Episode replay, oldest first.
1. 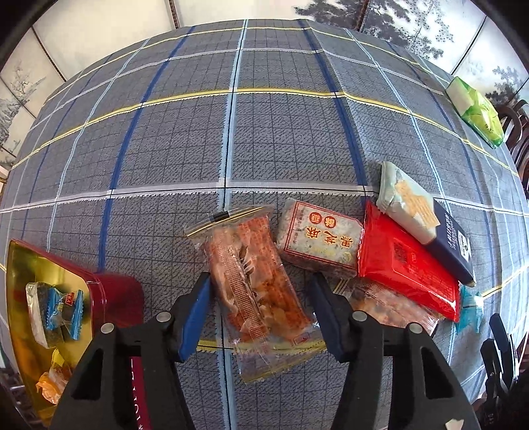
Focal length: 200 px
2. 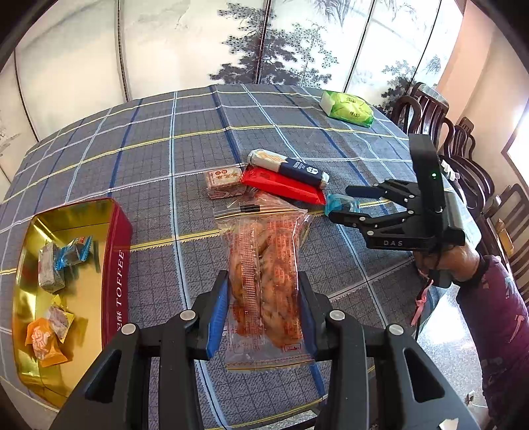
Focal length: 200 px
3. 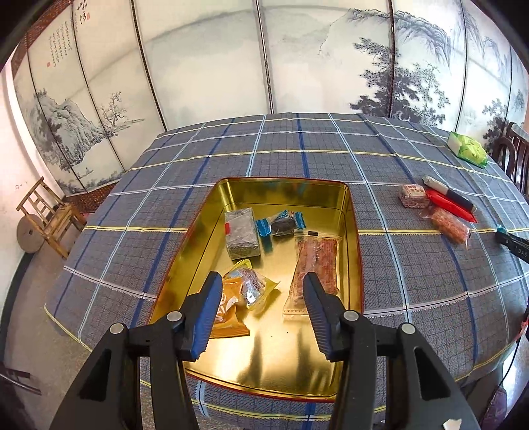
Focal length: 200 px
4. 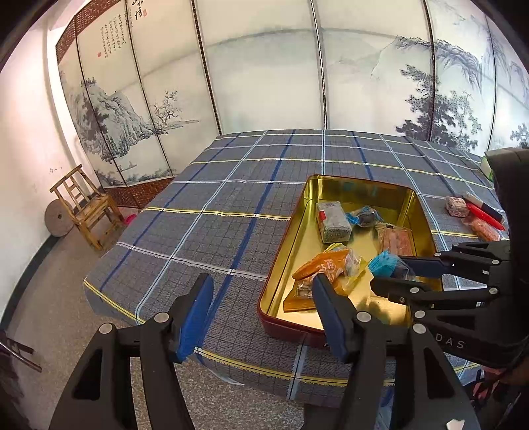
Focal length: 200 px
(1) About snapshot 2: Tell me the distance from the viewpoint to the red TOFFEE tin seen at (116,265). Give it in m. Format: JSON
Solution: {"result_m": 0.161}
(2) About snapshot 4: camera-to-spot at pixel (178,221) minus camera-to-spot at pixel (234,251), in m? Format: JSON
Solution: {"result_m": 0.073}
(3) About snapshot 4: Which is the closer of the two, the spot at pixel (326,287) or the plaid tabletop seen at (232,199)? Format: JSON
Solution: {"result": "spot at pixel (326,287)"}
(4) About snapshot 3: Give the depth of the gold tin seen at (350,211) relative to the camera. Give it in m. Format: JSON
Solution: {"result_m": 0.216}
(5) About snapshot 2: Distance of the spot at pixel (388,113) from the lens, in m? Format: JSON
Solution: {"result_m": 0.991}
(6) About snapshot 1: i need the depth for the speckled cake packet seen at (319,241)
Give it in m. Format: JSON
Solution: {"result_m": 0.106}
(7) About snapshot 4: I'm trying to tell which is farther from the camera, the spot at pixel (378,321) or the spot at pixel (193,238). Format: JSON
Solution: {"result": "spot at pixel (193,238)"}
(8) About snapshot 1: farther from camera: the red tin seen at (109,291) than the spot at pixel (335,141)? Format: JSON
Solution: {"result": false}
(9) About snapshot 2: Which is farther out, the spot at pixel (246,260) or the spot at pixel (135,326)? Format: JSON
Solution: {"result": "spot at pixel (246,260)"}
